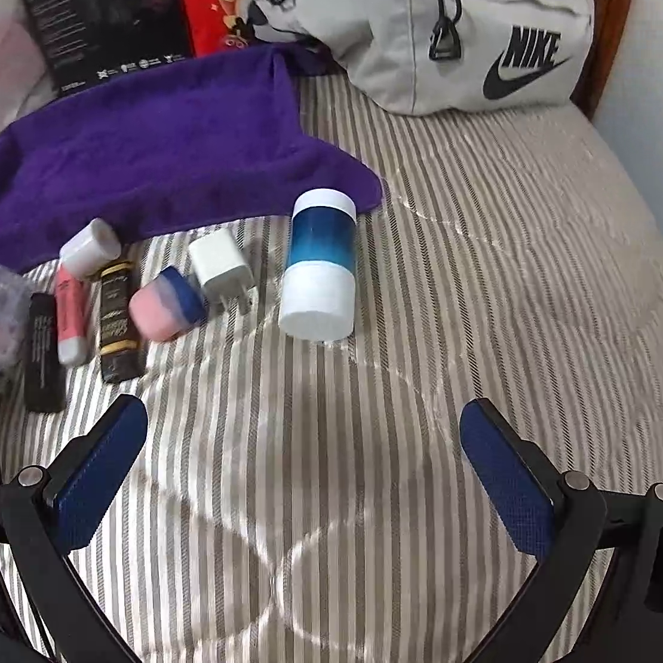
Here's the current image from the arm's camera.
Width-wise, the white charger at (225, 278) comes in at 2.6 cm.
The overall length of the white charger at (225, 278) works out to 3.9 cm.
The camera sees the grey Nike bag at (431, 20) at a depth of 20.6 cm.
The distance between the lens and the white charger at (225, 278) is 18.6 cm.
